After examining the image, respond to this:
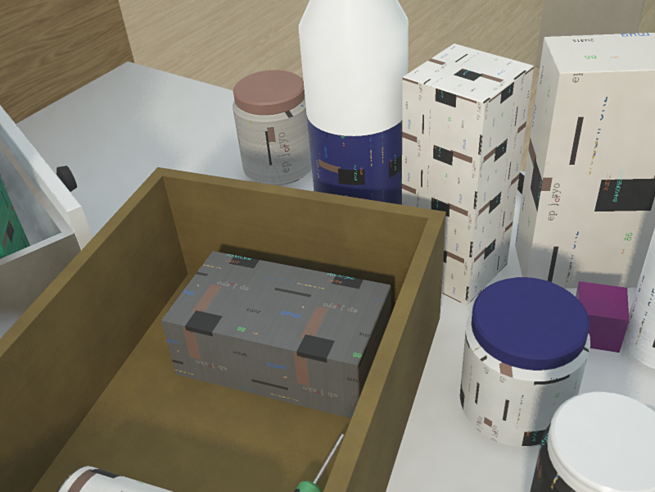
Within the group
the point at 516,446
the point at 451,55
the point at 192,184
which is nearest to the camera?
the point at 516,446

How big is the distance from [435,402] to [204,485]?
0.189 meters

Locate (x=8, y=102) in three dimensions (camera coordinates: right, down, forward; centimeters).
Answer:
(-42.4, -19.1, 93.4)

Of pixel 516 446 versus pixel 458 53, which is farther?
pixel 458 53

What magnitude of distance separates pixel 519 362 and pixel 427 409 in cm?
11.4

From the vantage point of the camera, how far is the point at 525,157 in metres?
2.493

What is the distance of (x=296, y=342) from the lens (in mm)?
527

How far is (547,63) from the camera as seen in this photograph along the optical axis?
549 mm

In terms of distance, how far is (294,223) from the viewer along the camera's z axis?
23.63 inches

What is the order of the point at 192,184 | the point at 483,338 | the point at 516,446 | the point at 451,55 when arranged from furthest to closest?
1. the point at 192,184
2. the point at 451,55
3. the point at 516,446
4. the point at 483,338

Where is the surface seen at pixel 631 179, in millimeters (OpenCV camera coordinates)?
(245, -54, 567)

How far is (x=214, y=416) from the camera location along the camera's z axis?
561 mm

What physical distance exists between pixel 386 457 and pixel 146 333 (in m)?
0.263

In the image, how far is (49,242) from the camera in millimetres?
566

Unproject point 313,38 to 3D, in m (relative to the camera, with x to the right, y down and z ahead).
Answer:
(-0.010, -0.159, 0.542)

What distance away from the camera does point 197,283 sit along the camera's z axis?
58.6cm

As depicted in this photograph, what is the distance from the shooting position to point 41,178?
597 mm

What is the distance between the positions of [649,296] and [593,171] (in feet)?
0.351

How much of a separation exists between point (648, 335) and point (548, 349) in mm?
137

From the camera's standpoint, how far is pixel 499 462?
20.31 inches

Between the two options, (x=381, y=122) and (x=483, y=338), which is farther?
(x=381, y=122)

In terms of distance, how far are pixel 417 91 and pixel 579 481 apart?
307 mm
